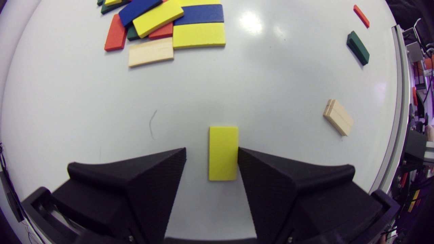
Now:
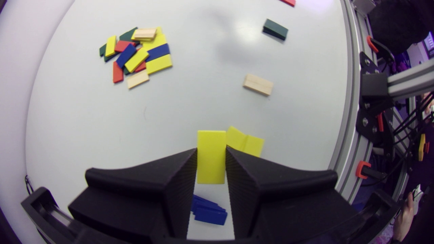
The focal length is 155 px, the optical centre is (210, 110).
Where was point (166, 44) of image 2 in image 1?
[219, 6]
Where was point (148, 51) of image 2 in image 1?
[184, 8]
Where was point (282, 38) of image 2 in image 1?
[364, 62]
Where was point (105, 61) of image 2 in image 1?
[103, 12]
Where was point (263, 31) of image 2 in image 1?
[348, 44]
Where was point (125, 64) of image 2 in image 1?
[134, 21]
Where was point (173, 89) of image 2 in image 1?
[218, 90]
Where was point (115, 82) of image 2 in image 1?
[108, 49]
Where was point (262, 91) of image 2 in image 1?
[342, 128]
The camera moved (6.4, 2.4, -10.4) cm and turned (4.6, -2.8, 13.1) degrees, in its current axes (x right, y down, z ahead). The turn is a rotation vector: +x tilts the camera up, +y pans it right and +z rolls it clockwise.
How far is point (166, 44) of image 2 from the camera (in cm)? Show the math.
Match in image 1: (219, 6)
Lens distortion: too large to triangulate
Depth ≈ 22.5 cm
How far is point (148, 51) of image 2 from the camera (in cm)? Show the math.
Match in image 1: (184, 8)
Lens distortion: too large to triangulate
Depth ≈ 22.5 cm
